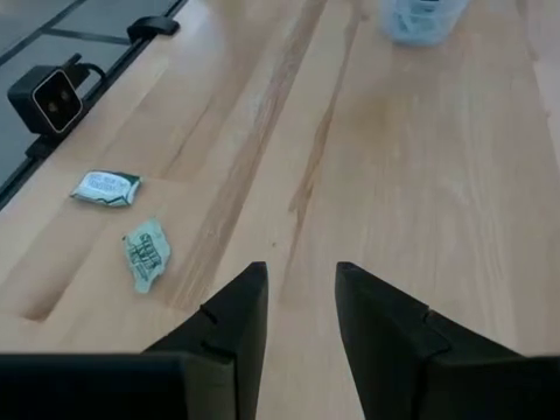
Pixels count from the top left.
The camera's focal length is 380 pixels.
Check whether the distance from the camera to the wooden desk at 448,210 is below 100 mm. Yes or no?
=> no
Which is the far one, the spot at 480,207 or the spot at 509,120?
=> Between the spot at 480,207 and the spot at 509,120, the greater distance from the camera belongs to the spot at 509,120.
What is the depth value of the spot at 417,165?
=> In camera coordinates, the spot at 417,165 has a depth of 315 mm.
